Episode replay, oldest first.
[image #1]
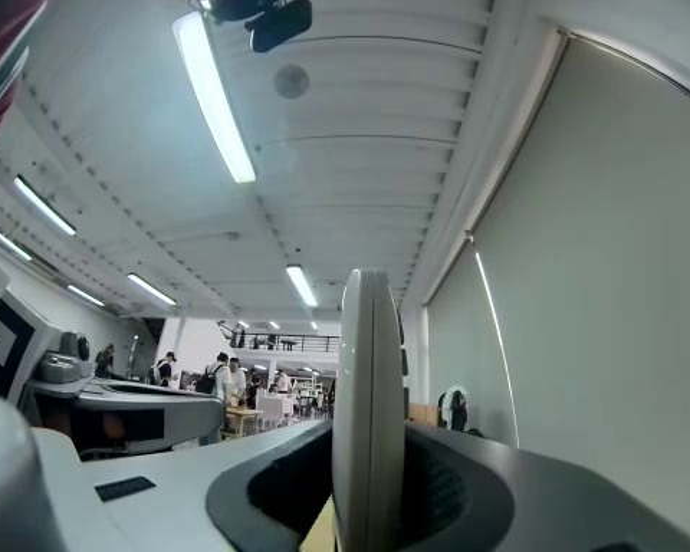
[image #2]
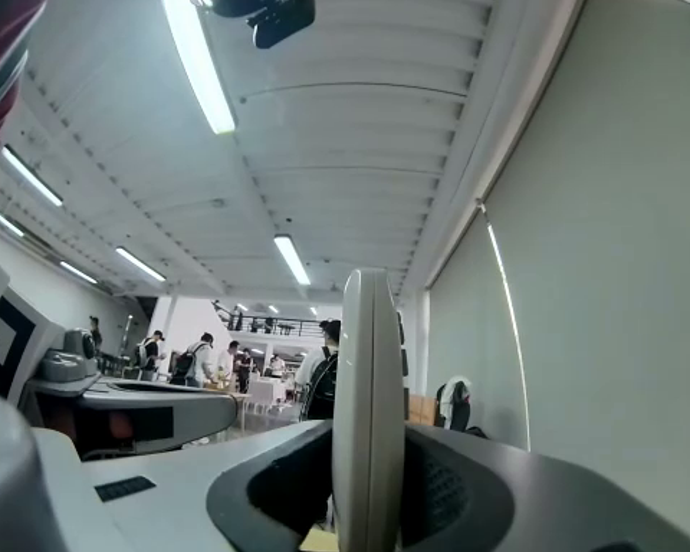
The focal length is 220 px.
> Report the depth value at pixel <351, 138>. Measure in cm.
192 centimetres
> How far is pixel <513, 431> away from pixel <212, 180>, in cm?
370 centimetres
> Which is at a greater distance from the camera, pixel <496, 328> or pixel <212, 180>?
Pixel <212, 180>
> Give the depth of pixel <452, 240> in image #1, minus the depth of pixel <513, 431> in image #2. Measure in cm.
136 centimetres
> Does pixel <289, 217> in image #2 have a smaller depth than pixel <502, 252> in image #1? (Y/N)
N
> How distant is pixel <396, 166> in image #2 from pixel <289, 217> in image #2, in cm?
151 centimetres
